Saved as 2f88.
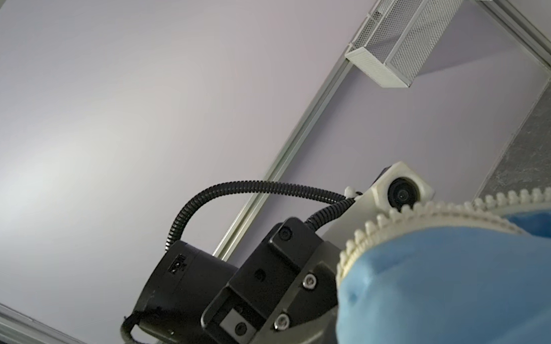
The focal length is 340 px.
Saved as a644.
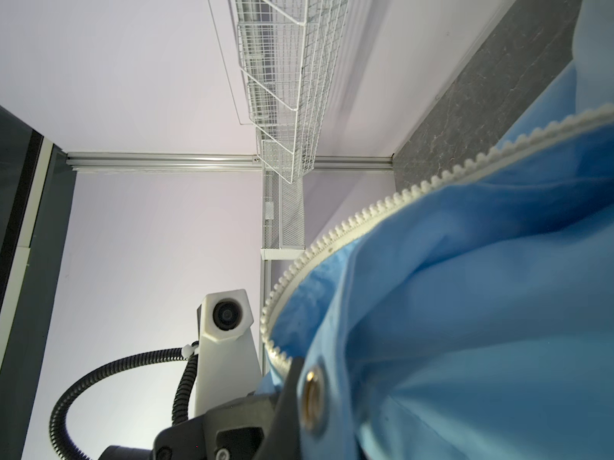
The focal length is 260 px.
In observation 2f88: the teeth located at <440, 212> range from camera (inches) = 3.9
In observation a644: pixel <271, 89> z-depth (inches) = 20.2
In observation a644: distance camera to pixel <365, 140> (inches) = 28.3
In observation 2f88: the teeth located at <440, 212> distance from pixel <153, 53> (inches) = 26.9
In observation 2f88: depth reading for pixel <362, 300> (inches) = 3.4
